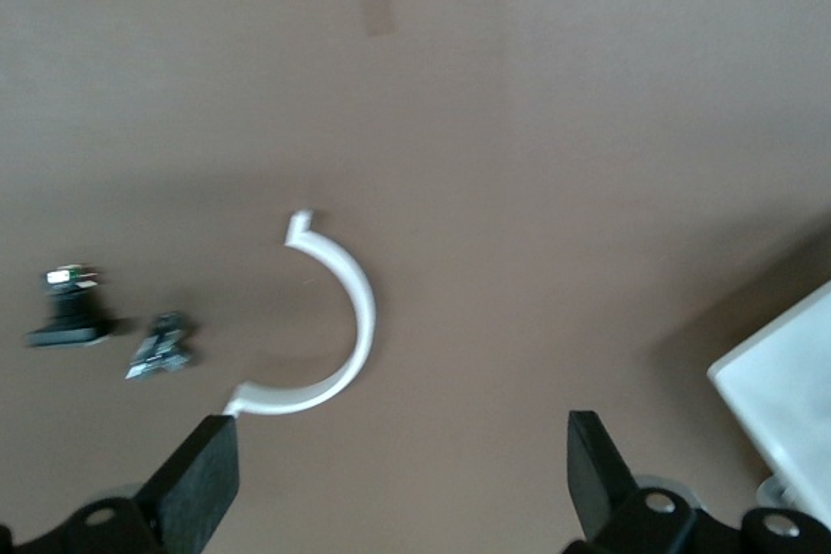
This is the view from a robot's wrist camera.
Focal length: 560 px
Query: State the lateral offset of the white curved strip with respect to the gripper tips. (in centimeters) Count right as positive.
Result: -15.6
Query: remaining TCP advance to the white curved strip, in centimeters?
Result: 31.4
